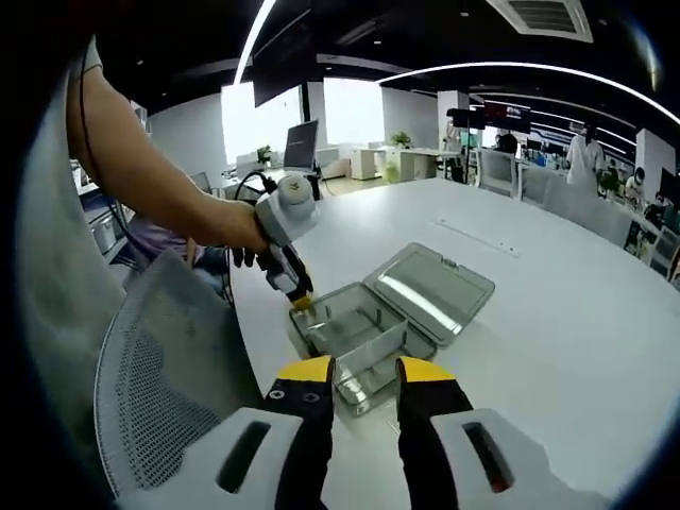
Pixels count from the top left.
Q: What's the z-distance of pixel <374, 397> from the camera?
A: 21.8 cm
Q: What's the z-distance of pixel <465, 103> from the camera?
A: 398.2 cm
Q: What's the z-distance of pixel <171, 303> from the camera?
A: 22.9 cm
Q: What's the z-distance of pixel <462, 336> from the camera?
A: 28.4 cm
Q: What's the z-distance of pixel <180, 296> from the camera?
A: 25.2 cm
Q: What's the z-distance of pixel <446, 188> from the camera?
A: 104.5 cm
